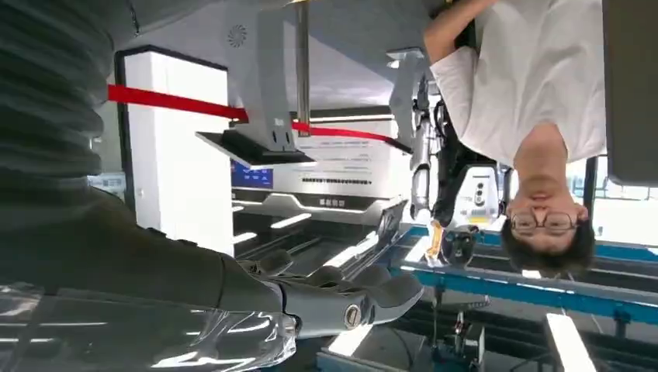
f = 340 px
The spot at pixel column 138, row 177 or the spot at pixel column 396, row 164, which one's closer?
The spot at pixel column 138, row 177.
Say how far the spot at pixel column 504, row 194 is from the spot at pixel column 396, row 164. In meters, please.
5.5 metres.
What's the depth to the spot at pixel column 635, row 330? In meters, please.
3.6 metres.
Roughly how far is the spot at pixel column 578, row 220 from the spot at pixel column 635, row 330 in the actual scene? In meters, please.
4.2 metres.
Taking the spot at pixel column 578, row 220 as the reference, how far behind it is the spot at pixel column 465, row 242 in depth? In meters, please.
1.2 metres.
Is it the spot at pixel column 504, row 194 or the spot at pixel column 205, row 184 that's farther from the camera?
The spot at pixel column 205, row 184.
